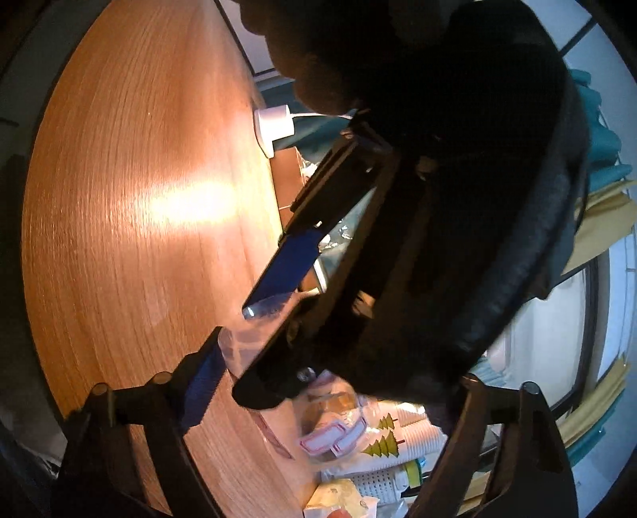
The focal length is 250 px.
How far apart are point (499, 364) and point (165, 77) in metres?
2.315

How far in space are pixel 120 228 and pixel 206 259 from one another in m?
0.082

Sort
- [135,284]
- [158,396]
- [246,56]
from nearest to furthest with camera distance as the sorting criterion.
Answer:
[158,396] < [135,284] < [246,56]

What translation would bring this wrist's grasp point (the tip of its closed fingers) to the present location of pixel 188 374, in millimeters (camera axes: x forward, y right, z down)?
(-53, -48, 6)

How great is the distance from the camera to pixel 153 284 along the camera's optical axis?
10.2cm

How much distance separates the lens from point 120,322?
0.240 feet

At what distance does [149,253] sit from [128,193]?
3.3cm

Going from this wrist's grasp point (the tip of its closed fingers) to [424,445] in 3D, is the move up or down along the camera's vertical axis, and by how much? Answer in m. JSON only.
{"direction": "down", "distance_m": 0.282}

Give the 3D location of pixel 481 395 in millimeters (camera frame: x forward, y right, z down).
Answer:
(62, 58, 47)

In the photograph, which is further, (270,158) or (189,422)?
(270,158)

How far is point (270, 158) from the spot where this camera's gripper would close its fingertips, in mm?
533

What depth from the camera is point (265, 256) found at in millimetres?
333

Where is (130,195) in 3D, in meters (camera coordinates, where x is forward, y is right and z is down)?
(0.093, -0.092, -0.033)

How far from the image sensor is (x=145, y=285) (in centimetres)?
9.5

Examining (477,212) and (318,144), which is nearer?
(477,212)

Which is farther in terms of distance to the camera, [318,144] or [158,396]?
[318,144]

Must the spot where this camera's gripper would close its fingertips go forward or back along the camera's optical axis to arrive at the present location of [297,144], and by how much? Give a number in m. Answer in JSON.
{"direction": "forward", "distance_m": 0.508}

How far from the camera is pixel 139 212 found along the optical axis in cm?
10.0

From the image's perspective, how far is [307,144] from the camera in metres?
0.639

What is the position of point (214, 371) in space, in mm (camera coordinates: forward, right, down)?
(88, -41, 45)

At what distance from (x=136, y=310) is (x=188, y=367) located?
0.036 meters

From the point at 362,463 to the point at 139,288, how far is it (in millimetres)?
427

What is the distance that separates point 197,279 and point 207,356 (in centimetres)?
7.2

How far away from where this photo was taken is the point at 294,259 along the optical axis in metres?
0.131

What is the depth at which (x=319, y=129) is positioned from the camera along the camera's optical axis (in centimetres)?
61.9

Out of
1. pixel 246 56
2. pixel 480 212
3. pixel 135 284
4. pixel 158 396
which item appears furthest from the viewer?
pixel 246 56

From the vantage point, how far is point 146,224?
0.105 metres
